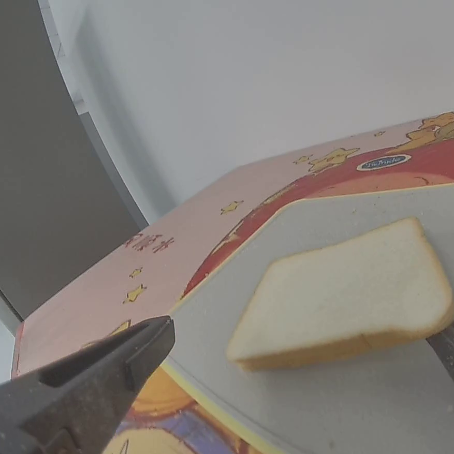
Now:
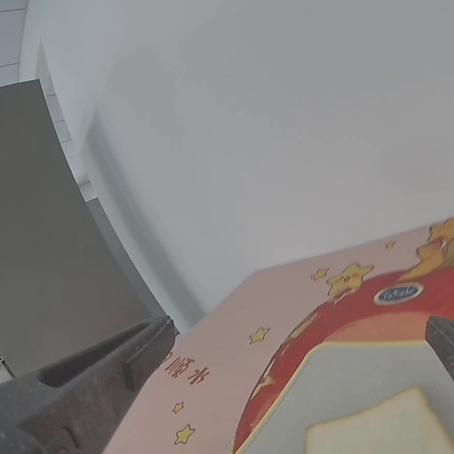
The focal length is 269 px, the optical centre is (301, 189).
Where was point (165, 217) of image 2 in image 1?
[307, 116]
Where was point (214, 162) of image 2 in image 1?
[365, 30]
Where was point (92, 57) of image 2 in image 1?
out of view
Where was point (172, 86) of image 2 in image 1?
out of view
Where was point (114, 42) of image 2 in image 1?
out of view
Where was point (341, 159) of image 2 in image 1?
out of view
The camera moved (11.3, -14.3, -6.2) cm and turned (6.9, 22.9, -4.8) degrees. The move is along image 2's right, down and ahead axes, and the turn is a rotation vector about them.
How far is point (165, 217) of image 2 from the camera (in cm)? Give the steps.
Match in image 1: (307, 116)
Lens distortion: too large to triangulate
Depth by eye: about 53.3 cm
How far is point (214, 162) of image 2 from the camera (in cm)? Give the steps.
Match in image 1: (365, 30)
Lens distortion: too large to triangulate
Depth by eye: about 46.3 cm
